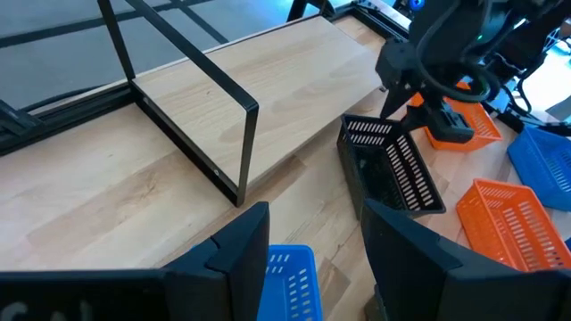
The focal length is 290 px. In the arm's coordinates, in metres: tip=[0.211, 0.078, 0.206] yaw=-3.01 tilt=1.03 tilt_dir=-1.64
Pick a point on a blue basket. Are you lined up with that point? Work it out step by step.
Blue basket: at (285, 273)
Spot straight below the gripper: (228, 315)
Offset right in the image ≈ 0.053 m
Offset up in the image ≈ 0.040 m
Image right, in the arm's axes = (cos(yaw), sin(yaw)) = (cos(-3.01), sin(-3.01)) = (-0.991, -0.131)
Image up, in the arm's axes = (-sin(yaw), cos(yaw)) = (0.131, -0.991)
Move = offset right × image right + offset up × image up = 0.053 × (-0.991, -0.131) + 0.040 × (0.131, -0.991) = (-0.047, -0.047) m
Goal = tip + move = (0.211, 0.078) + (-0.047, -0.047) = (0.164, 0.031) m
Length of the move = √((-0.047)² + (-0.047)²) = 0.066 m
Lined up (within 0.02 m)? 0.066 ≥ 0.02, so no
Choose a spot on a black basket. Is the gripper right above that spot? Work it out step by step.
Black basket: at (393, 167)
Spot straight below the gripper: (228, 315)
Offset right in the image ≈ 0.230 m
Offset up in the image ≈ 0.219 m
Image right, in the arm's axes = (cos(yaw), sin(yaw)) = (cos(-3.01), sin(-3.01)) = (-0.991, -0.131)
Image up, in the arm's axes = (-sin(yaw), cos(yaw)) = (0.131, -0.991)
Move = offset right × image right + offset up × image up = 0.230 × (-0.991, -0.131) + 0.219 × (0.131, -0.991) = (-0.199, -0.247) m
Goal = tip + move = (0.211, 0.078) + (-0.199, -0.247) = (0.012, -0.169) m
Length of the move = √((-0.199)² + (-0.247)²) = 0.317 m
Lined up (within 0.02 m)? 0.317 ≥ 0.02, so no
